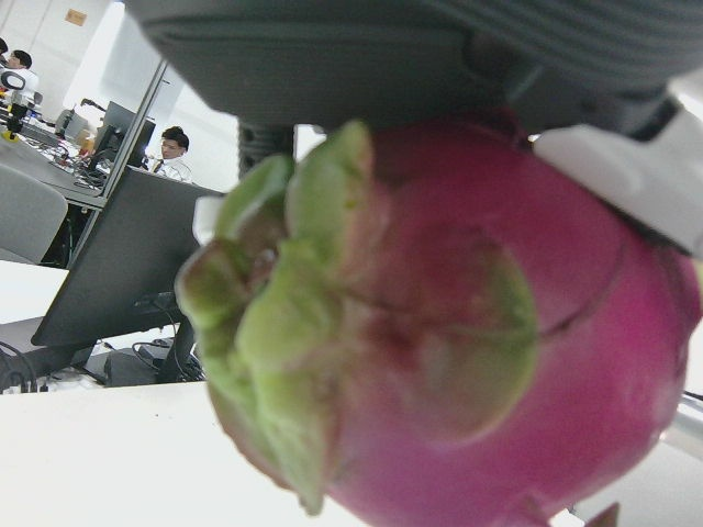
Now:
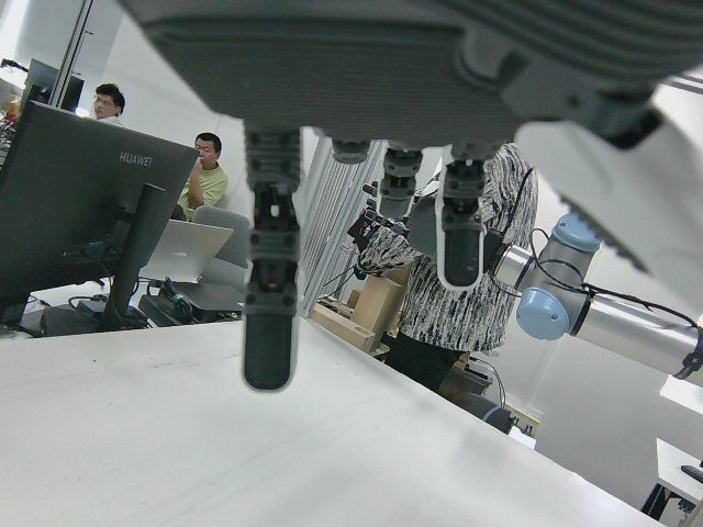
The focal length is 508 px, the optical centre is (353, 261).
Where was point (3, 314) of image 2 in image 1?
[72, 357]
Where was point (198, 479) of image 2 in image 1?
out of view
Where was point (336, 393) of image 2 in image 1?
hidden
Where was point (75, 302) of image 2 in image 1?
[137, 347]
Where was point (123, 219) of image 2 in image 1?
hidden
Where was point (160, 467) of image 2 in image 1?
out of view
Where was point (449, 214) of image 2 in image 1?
moved
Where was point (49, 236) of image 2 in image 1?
[125, 287]
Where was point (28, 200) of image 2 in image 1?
[111, 255]
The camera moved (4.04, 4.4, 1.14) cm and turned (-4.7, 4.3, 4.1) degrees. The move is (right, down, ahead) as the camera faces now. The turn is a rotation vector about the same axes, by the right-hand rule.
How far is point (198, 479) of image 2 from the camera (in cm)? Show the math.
In image 1: out of view, so can't triangulate
Depth by eye ≈ 56.6 cm
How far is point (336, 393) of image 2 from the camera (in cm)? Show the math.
In image 1: hidden, so can't triangulate
Depth by eye ≈ 94.9 cm
